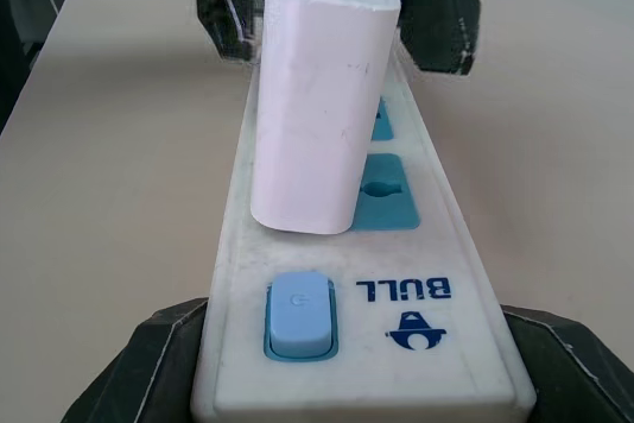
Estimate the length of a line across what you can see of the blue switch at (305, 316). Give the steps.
Real size ≈ 1.1 cm
Endpoints: (268, 316), (331, 316)
Size in the image = 331 - 268 = 63 px
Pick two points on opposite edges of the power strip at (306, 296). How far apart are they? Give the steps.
Real size ≈ 5.6 cm
Endpoints: (204, 330), (473, 242)
Size in the image = sqrt((473 - 204)^2 + (330 - 242)^2) = 283 px
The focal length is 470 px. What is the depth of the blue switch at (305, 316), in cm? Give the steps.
Distance from the camera = focal length * real size / size in the image = 470 * 1.1 / 63 = 8.2 cm
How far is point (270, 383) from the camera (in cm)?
7.4
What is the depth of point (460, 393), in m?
0.072
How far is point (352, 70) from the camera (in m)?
0.076
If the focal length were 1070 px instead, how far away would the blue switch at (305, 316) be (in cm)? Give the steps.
Distance from the camera = focal length * real size / size in the image = 1070 * 1.1 / 63 = 18.7 cm
